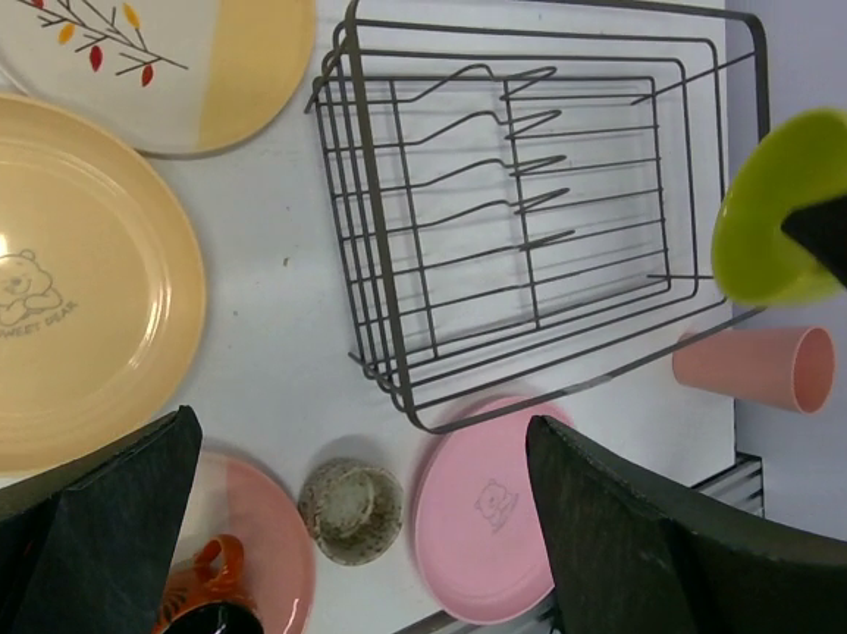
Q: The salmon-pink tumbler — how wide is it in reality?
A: 7.3 centimetres
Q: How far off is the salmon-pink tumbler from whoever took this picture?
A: 55.4 centimetres
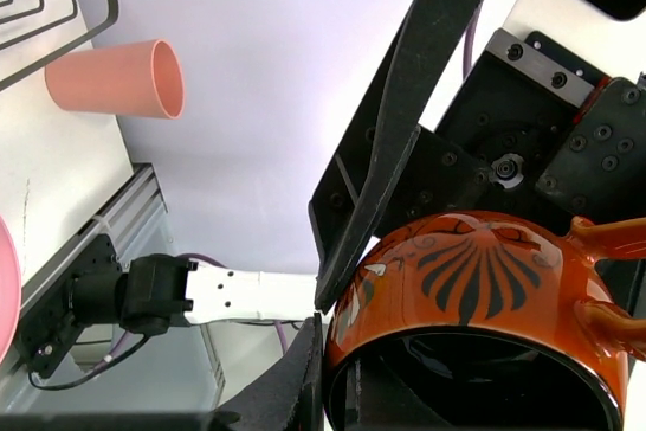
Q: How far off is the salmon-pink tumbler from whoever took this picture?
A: 50.4 centimetres
